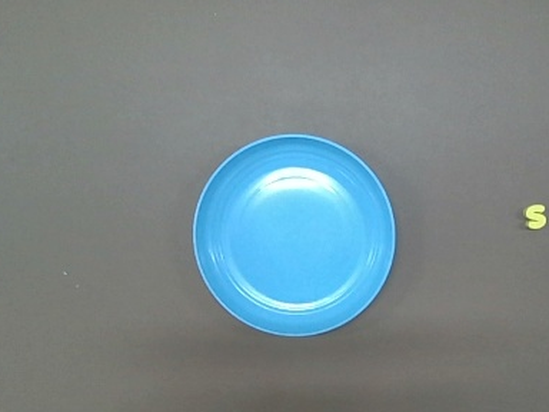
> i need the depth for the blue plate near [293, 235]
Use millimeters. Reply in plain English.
About 560 mm.
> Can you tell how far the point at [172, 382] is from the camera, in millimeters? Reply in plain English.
It's about 581 mm away.
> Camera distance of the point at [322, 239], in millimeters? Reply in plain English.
About 557 mm from the camera.
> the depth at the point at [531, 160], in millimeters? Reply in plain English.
Close to 543 mm.
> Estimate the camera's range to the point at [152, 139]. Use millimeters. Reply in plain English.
Depth: 581 mm.
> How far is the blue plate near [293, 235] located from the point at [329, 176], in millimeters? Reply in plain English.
Just about 69 mm.
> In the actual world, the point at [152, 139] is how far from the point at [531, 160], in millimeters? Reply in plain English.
My estimate is 383 mm.
